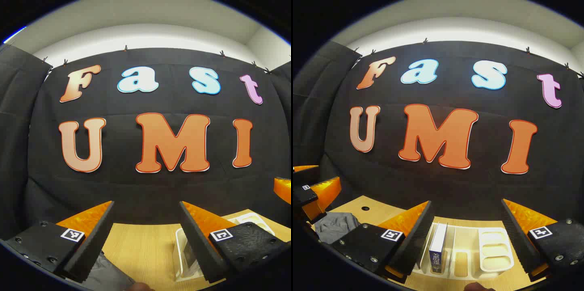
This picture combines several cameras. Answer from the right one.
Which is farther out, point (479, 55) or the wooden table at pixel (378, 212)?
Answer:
wooden table at pixel (378, 212)
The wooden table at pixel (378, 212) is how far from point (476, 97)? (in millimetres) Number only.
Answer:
940
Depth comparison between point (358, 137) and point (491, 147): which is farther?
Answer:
point (358, 137)
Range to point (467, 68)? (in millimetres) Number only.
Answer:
584
